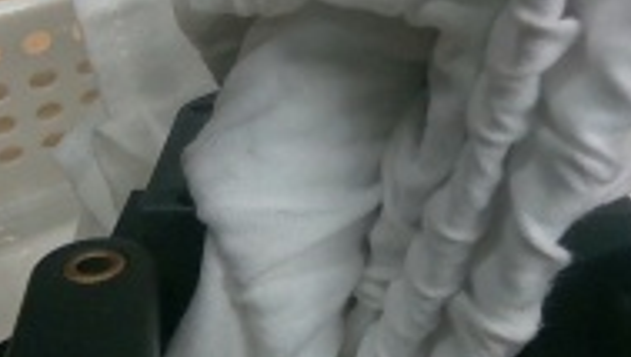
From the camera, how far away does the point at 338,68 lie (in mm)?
77

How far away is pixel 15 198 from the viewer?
24.9 cm

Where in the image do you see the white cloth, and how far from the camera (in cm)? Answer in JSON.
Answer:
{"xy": [418, 178], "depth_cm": 7.4}

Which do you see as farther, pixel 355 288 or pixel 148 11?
pixel 148 11

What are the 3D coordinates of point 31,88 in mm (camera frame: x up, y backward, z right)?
(28, -218, -87)

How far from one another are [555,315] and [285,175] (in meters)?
0.031

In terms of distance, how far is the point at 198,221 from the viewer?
79mm

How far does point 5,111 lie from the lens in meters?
0.220

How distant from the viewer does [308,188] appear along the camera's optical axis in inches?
3.06

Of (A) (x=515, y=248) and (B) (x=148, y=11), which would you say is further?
(B) (x=148, y=11)

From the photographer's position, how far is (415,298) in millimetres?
74

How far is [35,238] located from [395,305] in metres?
0.201

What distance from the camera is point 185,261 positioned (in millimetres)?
80

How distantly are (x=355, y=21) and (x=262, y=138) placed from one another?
0.016 metres

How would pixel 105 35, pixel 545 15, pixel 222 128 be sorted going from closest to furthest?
pixel 545 15 < pixel 222 128 < pixel 105 35

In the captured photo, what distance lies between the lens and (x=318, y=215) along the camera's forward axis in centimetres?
7.8

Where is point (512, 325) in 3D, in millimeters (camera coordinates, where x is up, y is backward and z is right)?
(-14, -71, 19)
